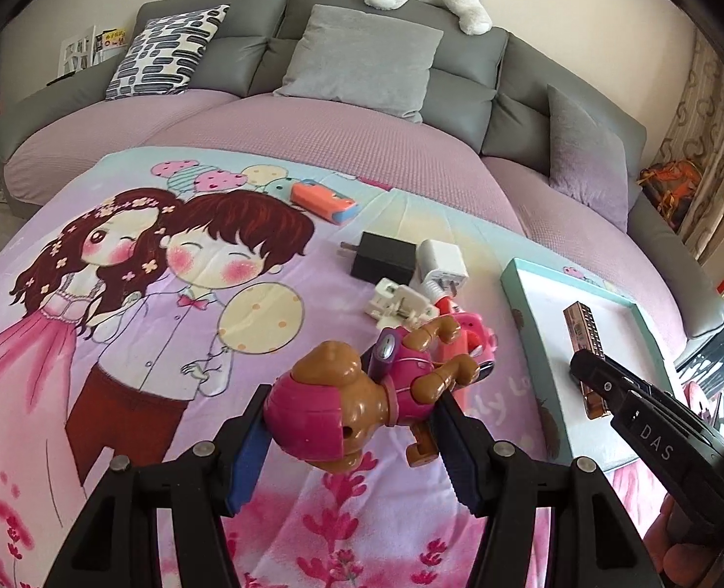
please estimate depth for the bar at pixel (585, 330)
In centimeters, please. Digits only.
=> 16.0
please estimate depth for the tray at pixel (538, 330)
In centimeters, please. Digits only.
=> 22.9
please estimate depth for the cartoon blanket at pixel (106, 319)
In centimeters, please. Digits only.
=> 16.7
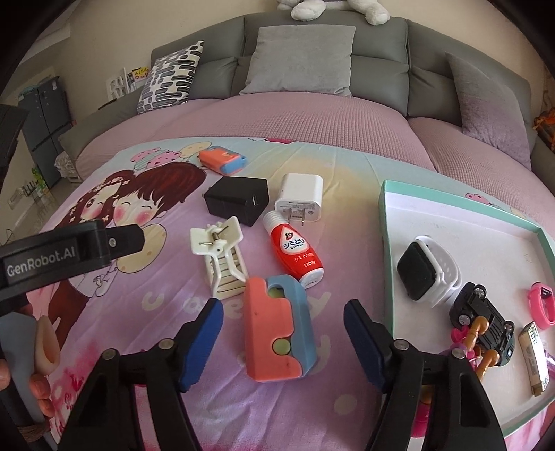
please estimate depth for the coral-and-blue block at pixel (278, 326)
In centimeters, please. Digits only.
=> 12.1
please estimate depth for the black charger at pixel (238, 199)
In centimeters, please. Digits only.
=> 18.1
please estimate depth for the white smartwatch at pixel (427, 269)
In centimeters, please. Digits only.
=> 11.7
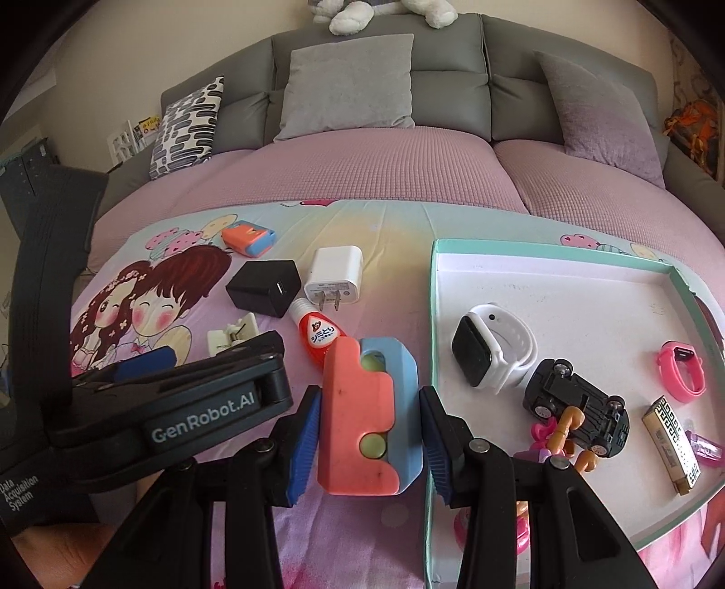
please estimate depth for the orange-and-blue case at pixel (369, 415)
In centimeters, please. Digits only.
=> 10.5
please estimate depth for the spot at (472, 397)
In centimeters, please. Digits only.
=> 15.4
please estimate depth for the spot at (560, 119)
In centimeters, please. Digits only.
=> 47.0
